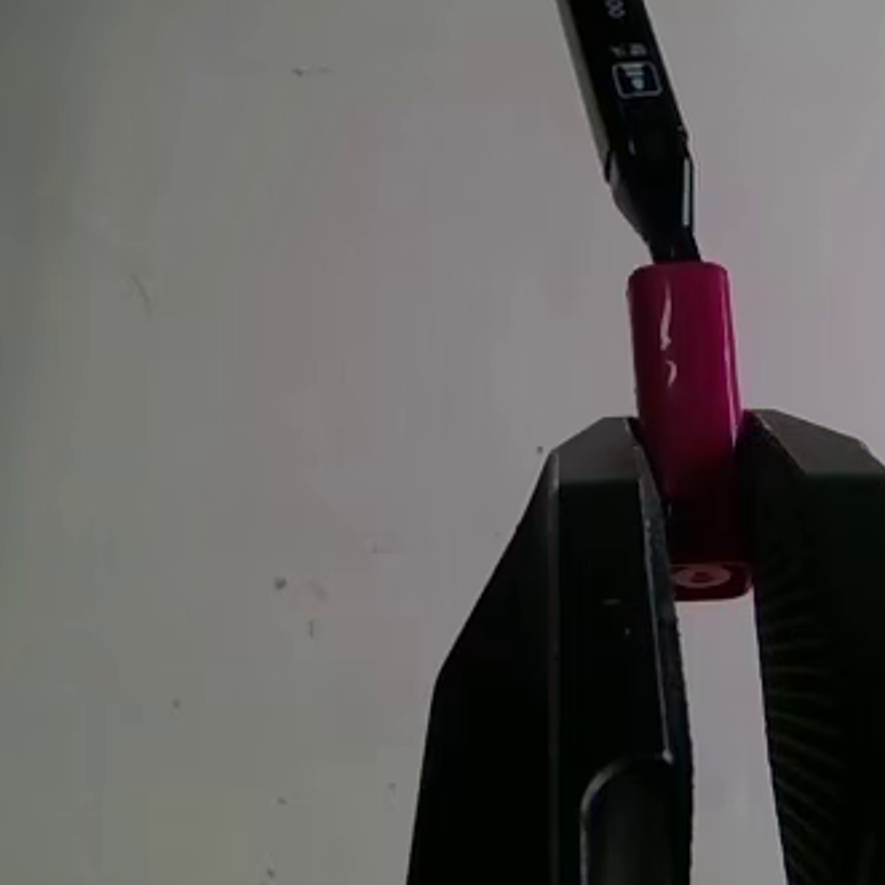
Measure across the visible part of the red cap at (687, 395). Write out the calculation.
Real size ~ 3.2 cm
Endpoints: (677, 263), (704, 596)
Size in the image = sqrt((704 - 677)**2 + (596 - 263)**2) = 334 px
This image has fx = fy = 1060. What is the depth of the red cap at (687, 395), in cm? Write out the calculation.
Distance from the camera = focal length * real size / size in the image = 1060 * 3.2 / 334 = 10.2 cm
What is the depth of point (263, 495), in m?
0.22
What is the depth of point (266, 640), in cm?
20.4
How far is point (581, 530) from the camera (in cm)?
7.4
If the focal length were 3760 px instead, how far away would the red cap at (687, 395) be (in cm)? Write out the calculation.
Distance from the camera = focal length * real size / size in the image = 3760 * 3.2 / 334 = 36.0 cm
